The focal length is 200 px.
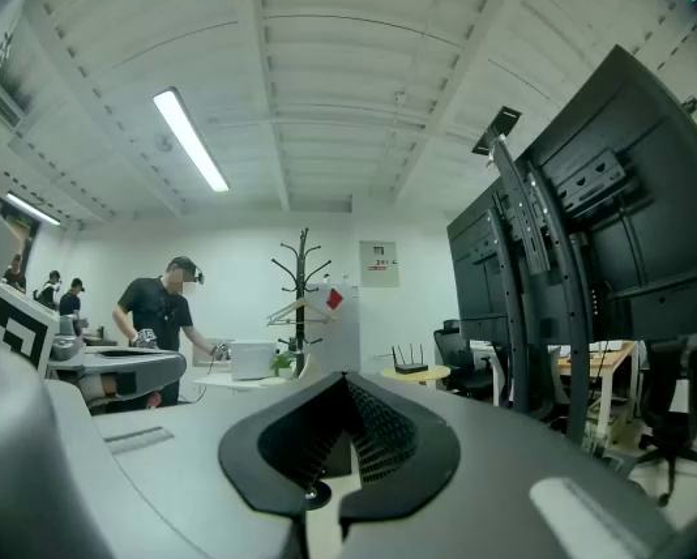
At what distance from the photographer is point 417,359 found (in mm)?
2117

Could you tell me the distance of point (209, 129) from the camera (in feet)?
4.42

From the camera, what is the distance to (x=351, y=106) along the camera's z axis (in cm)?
137.8

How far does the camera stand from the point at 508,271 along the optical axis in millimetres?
533

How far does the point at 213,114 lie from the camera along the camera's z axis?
1.21 m

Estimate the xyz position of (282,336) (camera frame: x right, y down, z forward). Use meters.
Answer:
(-0.755, 0.655, 2.148)

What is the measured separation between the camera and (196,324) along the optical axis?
204.1 centimetres

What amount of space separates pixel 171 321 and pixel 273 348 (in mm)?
731

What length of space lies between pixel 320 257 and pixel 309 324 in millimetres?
1017

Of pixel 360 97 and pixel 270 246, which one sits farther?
pixel 270 246

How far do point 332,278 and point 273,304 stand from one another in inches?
33.10

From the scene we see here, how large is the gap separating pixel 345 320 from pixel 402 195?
175.6cm

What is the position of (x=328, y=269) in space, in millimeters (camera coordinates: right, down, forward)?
(-247, -120, 2388)

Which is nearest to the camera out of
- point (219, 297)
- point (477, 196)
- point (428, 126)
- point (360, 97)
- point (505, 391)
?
point (505, 391)

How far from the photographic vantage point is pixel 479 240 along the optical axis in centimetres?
72.2

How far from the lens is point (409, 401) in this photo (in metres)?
0.07

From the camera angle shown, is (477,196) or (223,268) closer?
(223,268)

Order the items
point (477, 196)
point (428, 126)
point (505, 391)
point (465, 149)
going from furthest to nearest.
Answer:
point (477, 196), point (465, 149), point (428, 126), point (505, 391)

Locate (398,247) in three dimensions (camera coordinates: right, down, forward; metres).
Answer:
(0.632, -0.402, 2.415)

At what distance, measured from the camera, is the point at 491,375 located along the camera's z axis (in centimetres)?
181.2

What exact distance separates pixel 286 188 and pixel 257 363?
1.97m

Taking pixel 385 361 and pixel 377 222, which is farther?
pixel 377 222

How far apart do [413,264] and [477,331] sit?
5.403ft
